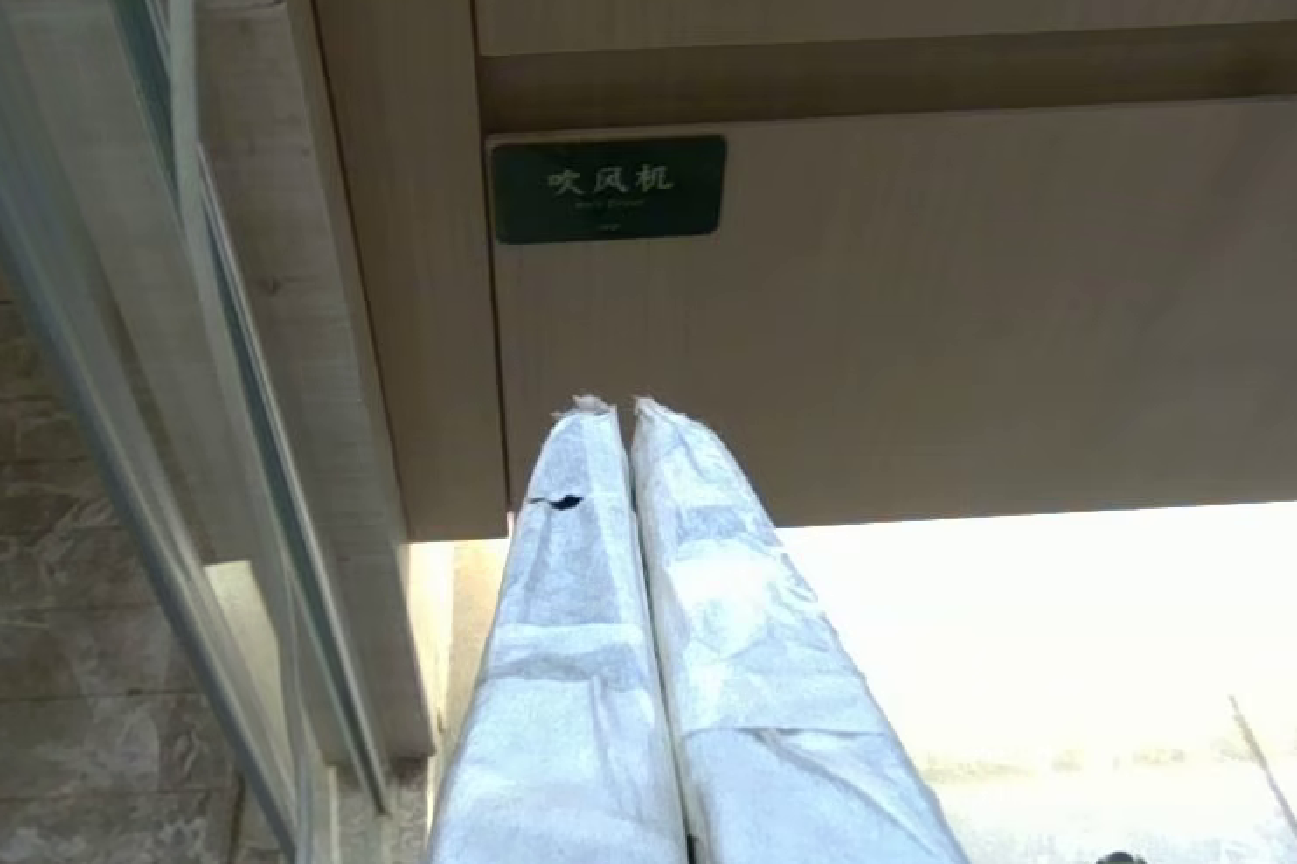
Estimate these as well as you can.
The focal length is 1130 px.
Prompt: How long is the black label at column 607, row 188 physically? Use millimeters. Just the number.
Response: 101

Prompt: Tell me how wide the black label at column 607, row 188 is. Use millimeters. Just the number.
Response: 46

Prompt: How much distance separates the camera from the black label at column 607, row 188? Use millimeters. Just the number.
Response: 486

